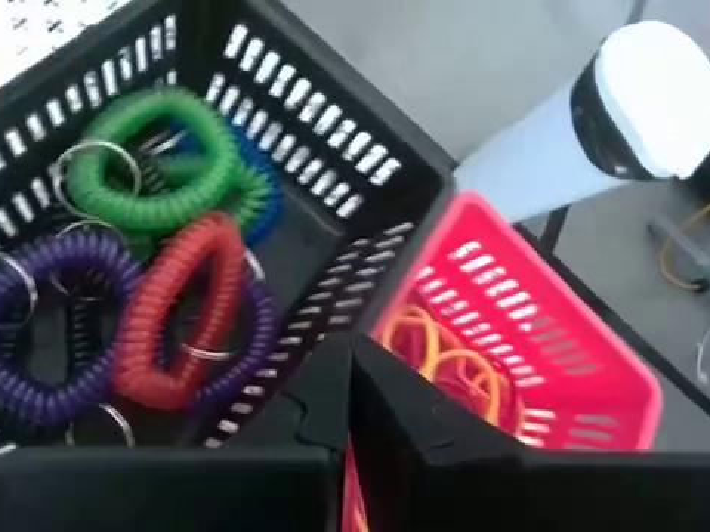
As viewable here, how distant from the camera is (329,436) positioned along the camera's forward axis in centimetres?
6.2

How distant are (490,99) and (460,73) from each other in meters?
0.146

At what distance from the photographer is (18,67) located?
0.283 m

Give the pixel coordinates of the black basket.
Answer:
(327,148)

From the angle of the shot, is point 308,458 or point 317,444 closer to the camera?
point 308,458

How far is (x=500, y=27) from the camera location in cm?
195.0

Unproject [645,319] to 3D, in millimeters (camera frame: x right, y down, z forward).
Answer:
(1187, 223, 2076)

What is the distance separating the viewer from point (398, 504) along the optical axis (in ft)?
0.229

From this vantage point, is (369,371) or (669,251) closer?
(369,371)

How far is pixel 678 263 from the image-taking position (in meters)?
2.273

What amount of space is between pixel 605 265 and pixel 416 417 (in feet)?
7.280

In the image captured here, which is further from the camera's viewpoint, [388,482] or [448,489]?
[388,482]

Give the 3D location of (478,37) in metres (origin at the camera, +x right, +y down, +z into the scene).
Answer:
(0.463, -0.865, 1.866)

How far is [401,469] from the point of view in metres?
0.068

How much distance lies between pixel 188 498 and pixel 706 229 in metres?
2.873

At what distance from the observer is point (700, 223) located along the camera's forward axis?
238.5 cm

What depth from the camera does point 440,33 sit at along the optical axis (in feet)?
5.784

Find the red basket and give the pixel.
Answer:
(593, 355)

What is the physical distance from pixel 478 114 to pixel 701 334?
4.748ft
